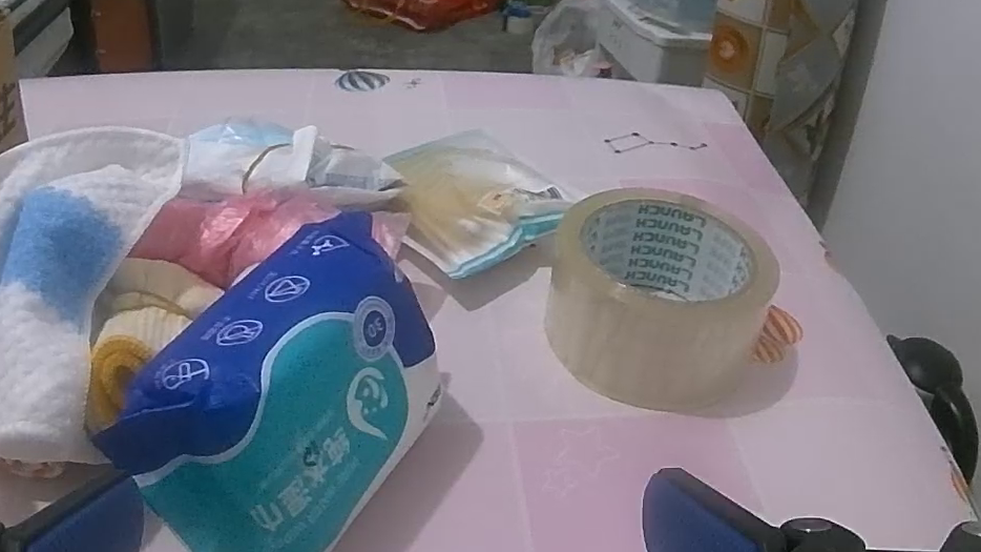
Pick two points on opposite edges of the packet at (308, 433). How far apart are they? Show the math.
Real span: about 8.0 cm
Opposite edges: (204, 312), (366, 501)
Apparent span = sqrt((366 - 204)^2 + (501 - 312)^2) = 249 px
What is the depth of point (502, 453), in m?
0.30
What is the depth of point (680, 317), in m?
0.29
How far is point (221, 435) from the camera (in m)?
0.21
